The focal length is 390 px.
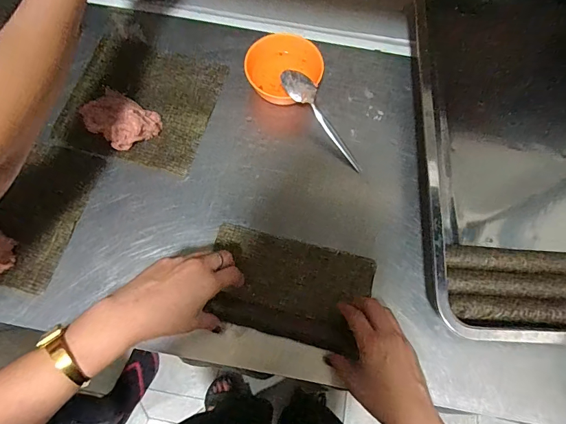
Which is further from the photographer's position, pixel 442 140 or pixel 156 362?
pixel 156 362

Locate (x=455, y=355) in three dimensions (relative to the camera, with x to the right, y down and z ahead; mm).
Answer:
(200, 168, 453)

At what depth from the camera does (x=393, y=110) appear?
22.12 inches

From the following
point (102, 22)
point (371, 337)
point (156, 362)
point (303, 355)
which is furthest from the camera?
point (156, 362)

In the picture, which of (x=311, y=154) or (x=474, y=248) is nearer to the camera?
(x=474, y=248)

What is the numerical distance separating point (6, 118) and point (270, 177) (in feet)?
0.978

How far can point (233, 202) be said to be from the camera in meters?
0.506

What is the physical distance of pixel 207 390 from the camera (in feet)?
3.755

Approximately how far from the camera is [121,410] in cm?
109.7

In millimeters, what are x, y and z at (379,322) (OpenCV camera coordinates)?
(97, 111, 390)

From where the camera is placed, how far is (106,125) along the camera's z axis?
1.692 feet

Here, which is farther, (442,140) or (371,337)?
(442,140)

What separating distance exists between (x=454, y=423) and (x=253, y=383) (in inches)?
22.99

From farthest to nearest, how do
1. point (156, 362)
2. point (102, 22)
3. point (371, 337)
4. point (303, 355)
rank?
point (156, 362), point (102, 22), point (303, 355), point (371, 337)

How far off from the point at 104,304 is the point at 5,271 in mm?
212

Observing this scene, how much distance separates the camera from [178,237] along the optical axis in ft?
1.603

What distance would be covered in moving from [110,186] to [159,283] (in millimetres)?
207

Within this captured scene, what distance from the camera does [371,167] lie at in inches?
20.92

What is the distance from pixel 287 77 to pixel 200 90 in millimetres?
130

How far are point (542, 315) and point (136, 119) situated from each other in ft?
1.770

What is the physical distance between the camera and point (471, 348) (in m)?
0.453

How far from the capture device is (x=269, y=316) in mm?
469

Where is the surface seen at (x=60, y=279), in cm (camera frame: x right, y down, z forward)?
(-26.6, 8.1, 46.5)
